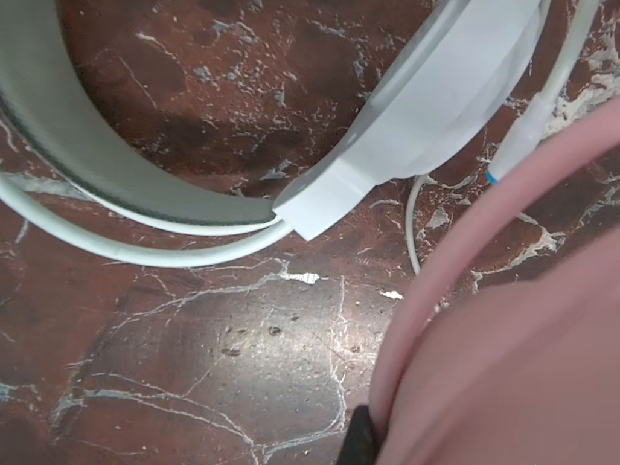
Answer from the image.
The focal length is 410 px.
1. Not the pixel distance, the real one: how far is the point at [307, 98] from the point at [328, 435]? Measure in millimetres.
188
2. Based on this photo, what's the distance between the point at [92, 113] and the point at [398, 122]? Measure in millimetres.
145
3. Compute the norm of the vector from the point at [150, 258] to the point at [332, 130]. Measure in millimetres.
99
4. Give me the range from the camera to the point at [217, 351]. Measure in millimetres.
243
